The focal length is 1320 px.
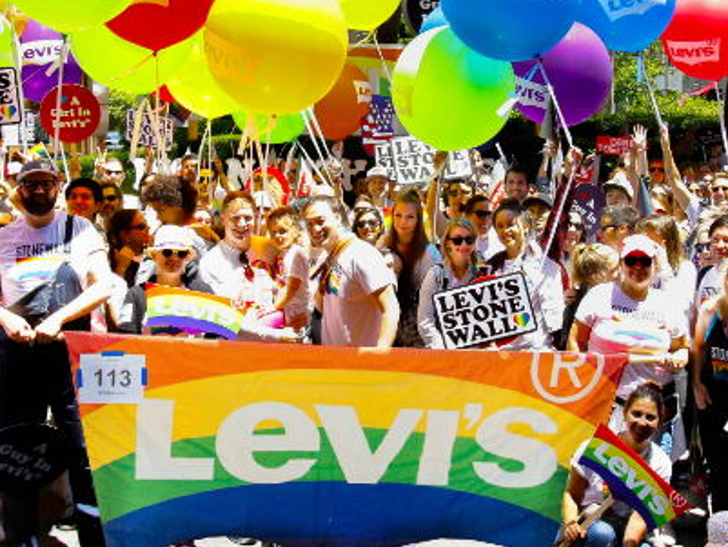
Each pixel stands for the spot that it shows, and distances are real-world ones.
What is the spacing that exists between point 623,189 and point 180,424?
536 centimetres

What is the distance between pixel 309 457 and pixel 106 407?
94cm

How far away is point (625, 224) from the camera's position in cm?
820

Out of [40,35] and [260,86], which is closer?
[260,86]

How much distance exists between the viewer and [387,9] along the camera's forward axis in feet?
37.0

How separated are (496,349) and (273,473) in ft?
3.84

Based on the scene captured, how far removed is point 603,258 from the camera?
24.2 feet

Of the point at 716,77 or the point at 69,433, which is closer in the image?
the point at 69,433

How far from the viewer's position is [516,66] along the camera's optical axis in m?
8.85

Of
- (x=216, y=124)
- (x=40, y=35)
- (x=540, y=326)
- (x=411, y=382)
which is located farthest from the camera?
(x=216, y=124)

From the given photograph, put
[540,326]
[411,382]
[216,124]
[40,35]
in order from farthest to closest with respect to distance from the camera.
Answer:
[216,124]
[40,35]
[540,326]
[411,382]

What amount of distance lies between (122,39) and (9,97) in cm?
90

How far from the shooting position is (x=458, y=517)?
5991mm

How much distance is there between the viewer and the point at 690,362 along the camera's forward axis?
22.7ft

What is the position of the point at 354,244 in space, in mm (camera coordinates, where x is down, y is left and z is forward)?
(-149, 44, 6758)

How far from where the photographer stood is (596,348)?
6.68 meters

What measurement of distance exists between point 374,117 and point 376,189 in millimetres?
1732

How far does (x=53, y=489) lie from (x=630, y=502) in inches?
116

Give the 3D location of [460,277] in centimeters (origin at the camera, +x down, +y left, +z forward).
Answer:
(2, -54, 734)

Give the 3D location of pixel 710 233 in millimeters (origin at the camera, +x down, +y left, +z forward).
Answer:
(-258, -2235, 8389)

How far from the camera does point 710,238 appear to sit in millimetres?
8187

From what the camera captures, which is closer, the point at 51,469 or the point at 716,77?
the point at 51,469

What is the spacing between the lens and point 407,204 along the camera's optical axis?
299 inches
